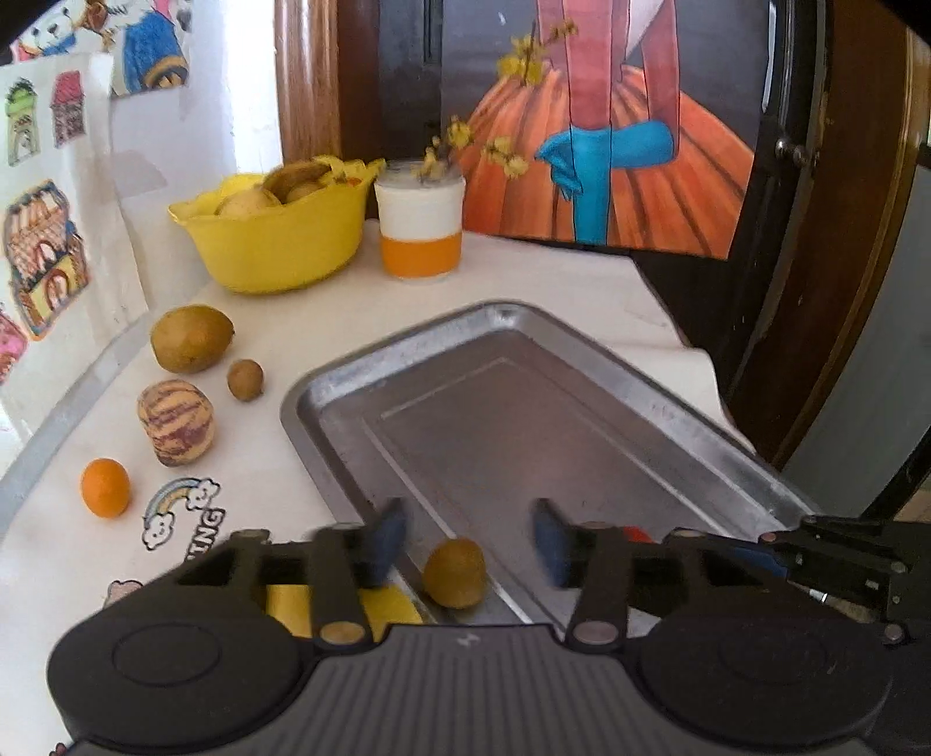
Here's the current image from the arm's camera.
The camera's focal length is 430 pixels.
Which is further into the scene, the small brown fruit @ <454, 572> or the large brown fruit @ <191, 339>? Answer in JSON.
Answer:
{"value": "large brown fruit"}
How far away from the viewer does the white tabletop @ <267, 450> sit? Use mm. Answer in JSON.
Answer:
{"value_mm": 228}
From the camera's point of view, which is nearer: the striped melon-like fruit @ <175, 423> or the metal tray @ <611, 419>? Answer in JSON.
Answer:
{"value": "striped melon-like fruit"}
I need the width of the small brown fruit @ <454, 572>. Use mm. Answer in JSON.
Answer:
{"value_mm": 26}
